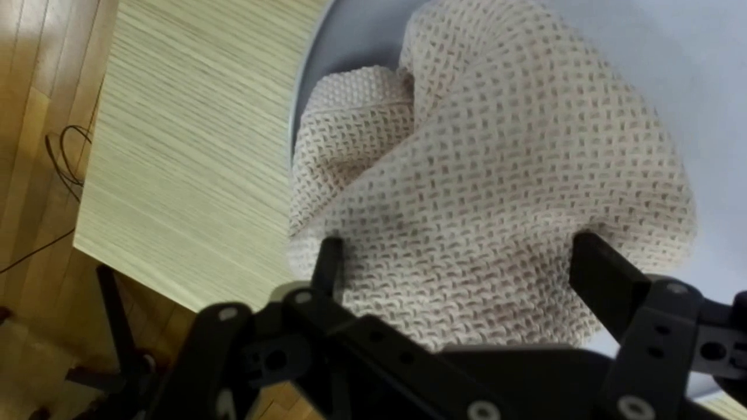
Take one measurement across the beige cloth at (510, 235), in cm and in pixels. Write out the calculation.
Real span: about 13.8 cm
Endpoints: (371, 67), (591, 333)
Apparent span = sqrt((591 - 371)^2 + (333 - 67)^2) = 345 px
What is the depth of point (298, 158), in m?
0.188
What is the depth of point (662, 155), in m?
0.142
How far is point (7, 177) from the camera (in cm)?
120.7
